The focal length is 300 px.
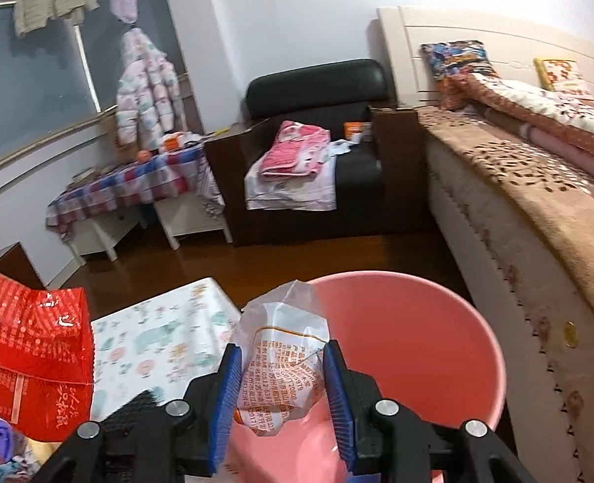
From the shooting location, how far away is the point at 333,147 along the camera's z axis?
1.300 metres

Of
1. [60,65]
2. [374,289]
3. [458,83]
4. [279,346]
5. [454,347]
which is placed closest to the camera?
[279,346]

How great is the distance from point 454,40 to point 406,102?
519mm

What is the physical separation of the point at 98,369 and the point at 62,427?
0.228 metres

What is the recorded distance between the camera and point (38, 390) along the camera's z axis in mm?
96

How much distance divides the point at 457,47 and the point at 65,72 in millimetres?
2671

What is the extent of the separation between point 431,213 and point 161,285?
1.284 meters

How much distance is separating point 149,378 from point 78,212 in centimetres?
177.1

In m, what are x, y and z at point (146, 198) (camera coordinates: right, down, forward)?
(-0.769, -0.235, 1.425)

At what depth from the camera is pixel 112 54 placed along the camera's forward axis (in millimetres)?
1717

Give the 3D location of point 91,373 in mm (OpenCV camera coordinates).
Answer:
(-121, 74, 136)

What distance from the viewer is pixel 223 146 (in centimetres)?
123.2

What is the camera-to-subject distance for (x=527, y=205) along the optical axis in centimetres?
42.8

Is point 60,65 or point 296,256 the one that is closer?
point 296,256

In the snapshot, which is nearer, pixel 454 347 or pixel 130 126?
pixel 454 347

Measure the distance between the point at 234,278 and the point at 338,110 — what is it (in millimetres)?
1012

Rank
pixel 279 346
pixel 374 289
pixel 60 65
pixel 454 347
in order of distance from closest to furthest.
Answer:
pixel 279 346 < pixel 454 347 < pixel 374 289 < pixel 60 65

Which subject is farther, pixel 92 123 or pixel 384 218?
pixel 92 123

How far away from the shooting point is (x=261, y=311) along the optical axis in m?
0.118

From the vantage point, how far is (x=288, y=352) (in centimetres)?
10.8

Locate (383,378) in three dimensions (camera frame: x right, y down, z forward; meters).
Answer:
(0.103, 0.156, 0.318)

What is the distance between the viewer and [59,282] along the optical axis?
1619 millimetres

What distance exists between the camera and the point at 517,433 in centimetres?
39.4
